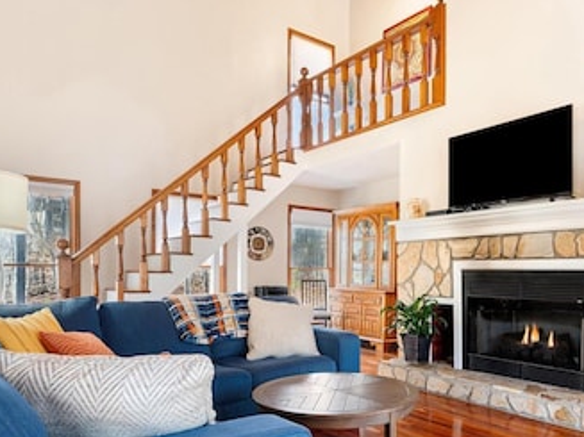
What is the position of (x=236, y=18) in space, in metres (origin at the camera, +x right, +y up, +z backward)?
(-0.62, 2.38, -6.66)

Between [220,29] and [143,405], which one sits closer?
[143,405]

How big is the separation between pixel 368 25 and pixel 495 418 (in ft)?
18.6

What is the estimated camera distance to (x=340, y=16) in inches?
300

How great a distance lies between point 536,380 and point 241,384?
7.10 ft

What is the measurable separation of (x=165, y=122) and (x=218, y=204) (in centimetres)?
109

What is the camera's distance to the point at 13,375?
1304 mm

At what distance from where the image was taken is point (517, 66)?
395 cm

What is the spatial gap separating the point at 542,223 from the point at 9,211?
349cm

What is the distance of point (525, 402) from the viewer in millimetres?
3201

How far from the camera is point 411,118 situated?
16.0ft

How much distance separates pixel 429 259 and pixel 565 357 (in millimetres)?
1462

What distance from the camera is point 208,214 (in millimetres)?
5360

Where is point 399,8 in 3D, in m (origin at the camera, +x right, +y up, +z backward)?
(1.43, 2.68, -6.83)

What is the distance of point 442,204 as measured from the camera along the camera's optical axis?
4450 mm

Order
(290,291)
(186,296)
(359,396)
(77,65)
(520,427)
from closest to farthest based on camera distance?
1. (359,396)
2. (520,427)
3. (186,296)
4. (77,65)
5. (290,291)

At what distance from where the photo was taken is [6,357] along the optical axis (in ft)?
4.48

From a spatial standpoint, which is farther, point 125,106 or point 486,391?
point 125,106

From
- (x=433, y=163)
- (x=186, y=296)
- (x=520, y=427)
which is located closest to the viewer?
(x=520, y=427)

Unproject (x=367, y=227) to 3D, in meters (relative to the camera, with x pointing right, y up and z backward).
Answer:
(1.05, -0.14, -6.87)

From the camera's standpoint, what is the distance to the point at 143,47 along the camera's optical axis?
6001mm

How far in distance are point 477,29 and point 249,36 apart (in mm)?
3226
